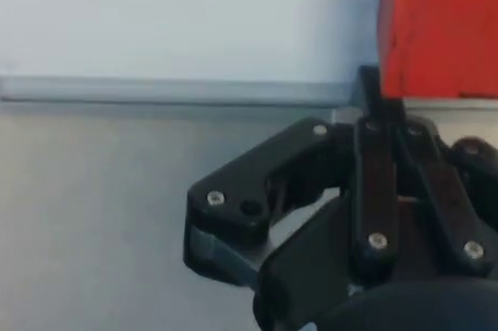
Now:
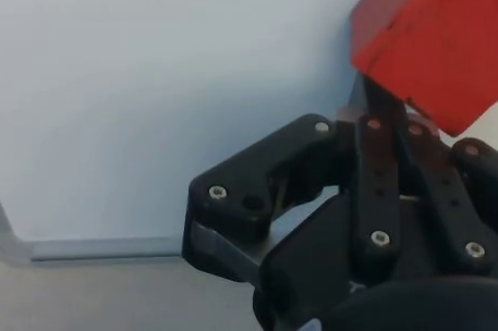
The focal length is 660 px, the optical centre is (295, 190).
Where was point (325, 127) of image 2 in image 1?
moved
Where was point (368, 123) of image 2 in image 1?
moved
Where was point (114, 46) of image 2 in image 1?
out of view
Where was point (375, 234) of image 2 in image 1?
moved
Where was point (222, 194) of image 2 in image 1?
moved
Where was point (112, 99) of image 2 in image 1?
out of view
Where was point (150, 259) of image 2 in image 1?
[151, 111]
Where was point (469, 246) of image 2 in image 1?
moved
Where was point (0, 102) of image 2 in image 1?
out of view
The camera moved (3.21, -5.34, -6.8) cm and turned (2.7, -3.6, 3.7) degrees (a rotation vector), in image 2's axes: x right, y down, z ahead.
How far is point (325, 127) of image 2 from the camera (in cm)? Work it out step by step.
Match in image 1: it moved, so can't triangulate
Depth by eye ≈ 18.8 cm
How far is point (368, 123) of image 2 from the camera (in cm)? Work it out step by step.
Match in image 1: it moved, so can't triangulate
Depth by eye ≈ 18.9 cm
